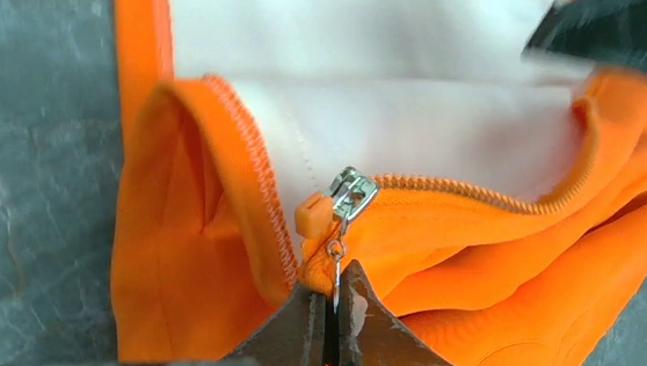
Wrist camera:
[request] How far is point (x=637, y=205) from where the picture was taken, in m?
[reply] roughly 0.348 m
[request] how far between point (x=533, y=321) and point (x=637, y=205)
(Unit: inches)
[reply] roughly 7.1 in
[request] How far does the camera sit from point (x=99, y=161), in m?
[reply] roughly 0.191 m
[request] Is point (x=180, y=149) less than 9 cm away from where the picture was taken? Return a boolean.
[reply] false
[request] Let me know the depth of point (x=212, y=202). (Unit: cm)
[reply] roughly 18.1 cm
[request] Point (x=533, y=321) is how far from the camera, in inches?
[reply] roughly 9.0 in
